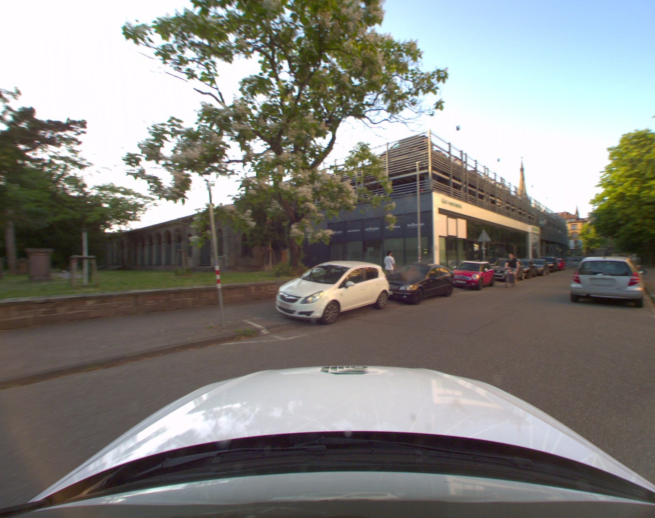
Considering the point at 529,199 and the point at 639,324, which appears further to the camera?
the point at 529,199

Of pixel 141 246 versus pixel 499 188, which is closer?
pixel 499 188

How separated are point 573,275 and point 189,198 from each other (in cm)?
1195

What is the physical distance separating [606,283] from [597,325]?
3.85m

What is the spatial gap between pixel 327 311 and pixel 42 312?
6.41 metres

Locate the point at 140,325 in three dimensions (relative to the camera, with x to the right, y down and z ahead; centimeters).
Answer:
(-421, 148, 668)

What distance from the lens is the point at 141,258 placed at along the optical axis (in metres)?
41.3

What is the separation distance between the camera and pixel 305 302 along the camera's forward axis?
7.12 meters

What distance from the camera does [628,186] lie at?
3251 centimetres

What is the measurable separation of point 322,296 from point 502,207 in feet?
92.8

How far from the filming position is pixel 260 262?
27.3 m

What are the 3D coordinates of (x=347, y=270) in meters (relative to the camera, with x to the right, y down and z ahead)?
(0.59, 0.31, 8.07)

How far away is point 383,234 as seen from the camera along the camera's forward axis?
814 inches

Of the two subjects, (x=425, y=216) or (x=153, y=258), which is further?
(x=153, y=258)

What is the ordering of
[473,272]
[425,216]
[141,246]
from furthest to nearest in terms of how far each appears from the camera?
[141,246]
[425,216]
[473,272]

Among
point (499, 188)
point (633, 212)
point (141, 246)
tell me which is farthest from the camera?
point (141, 246)

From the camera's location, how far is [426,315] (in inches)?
309

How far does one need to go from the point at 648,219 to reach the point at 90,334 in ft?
160

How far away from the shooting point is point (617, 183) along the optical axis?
112 feet

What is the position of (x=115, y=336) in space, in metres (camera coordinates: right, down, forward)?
(-4.22, 1.52, 5.93)

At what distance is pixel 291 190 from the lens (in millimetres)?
7309

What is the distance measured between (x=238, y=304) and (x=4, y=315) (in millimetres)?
4940

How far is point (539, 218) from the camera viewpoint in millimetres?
40374
